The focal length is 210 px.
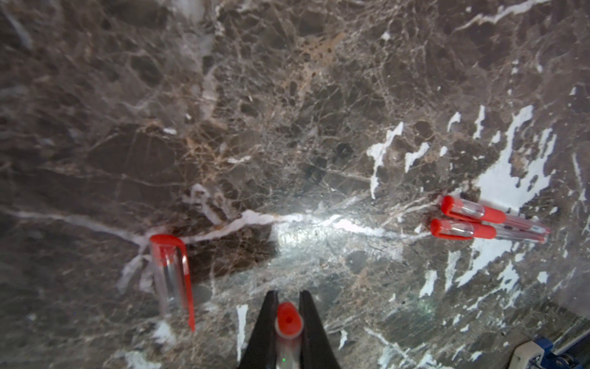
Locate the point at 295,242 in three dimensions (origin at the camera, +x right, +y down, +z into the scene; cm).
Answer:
(0.4, 3.0, 11.5)

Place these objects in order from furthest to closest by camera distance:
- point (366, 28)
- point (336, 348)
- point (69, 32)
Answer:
1. point (336, 348)
2. point (366, 28)
3. point (69, 32)

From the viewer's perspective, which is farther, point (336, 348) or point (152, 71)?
point (336, 348)

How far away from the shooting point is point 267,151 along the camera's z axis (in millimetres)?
98

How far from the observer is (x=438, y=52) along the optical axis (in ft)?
0.379

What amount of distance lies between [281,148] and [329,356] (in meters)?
0.076

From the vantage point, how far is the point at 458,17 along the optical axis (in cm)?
11.4

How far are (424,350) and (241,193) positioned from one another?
21.9 centimetres

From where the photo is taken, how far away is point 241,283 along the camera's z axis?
0.364 feet

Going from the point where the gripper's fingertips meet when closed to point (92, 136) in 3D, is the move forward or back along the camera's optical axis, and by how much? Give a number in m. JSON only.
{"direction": "back", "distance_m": 0.019}

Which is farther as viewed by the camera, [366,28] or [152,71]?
[366,28]

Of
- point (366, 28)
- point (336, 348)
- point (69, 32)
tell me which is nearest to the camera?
point (69, 32)

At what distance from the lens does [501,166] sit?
6.20 inches

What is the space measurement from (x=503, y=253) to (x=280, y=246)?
218 mm

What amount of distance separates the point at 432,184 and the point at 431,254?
54 millimetres

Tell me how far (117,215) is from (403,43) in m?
0.155

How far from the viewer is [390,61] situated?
0.353 feet

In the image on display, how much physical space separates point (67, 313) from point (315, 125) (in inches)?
5.28

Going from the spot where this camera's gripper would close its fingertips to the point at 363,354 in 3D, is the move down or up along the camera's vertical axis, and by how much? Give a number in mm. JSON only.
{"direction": "down", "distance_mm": 73}

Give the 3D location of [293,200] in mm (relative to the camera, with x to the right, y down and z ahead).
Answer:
(3, 8, 109)

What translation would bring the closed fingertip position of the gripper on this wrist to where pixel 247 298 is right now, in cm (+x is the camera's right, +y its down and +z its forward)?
(-2.3, 0.9, 1.9)

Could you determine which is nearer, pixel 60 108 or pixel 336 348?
pixel 60 108

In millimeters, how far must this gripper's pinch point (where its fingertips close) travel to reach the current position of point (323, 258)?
37

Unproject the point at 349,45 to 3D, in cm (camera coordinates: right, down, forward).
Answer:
(2.9, -6.2, 9.9)

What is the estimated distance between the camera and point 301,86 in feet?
0.315

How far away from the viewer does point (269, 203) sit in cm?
10.5

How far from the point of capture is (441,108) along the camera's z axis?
12.5cm
